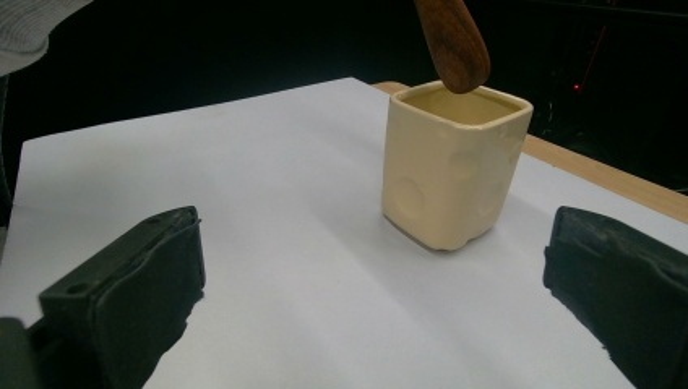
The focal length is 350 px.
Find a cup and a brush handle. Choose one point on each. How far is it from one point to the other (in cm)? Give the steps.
Cup: pixel (455, 167), depth ≈ 22.8 cm
Brush handle: pixel (453, 39), depth ≈ 19.8 cm
Offset in the image plane ≈ 7.1 cm
Depth offset = 22.8 - 19.8 = 3.0 cm
Distance = √(offset in the image plane² + depth offset²) = √(7.1² + 3.0²) = 7.7 cm
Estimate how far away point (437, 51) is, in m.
0.209
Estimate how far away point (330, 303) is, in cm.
23.8
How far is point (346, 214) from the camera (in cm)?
32.0
